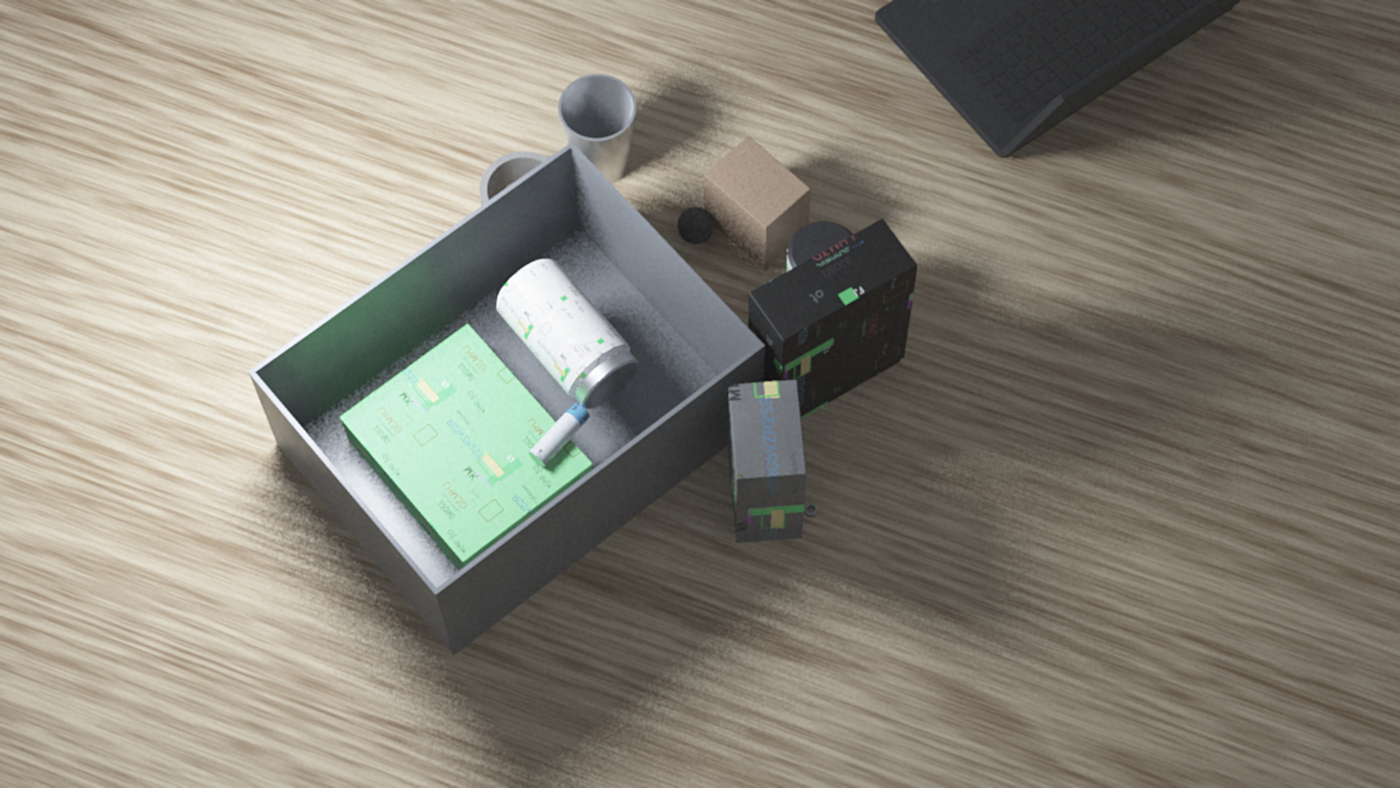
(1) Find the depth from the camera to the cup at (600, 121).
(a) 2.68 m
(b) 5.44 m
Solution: (a)
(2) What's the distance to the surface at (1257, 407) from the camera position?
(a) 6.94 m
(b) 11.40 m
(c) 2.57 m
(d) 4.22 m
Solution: (c)
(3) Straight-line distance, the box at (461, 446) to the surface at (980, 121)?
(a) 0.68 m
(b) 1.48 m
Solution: (a)
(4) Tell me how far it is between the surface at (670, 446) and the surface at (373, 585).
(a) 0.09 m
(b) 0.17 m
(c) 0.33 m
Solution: (c)
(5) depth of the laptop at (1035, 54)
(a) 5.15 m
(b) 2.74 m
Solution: (b)
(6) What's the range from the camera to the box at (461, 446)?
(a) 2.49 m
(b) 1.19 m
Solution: (a)
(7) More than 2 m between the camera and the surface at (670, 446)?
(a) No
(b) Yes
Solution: (b)
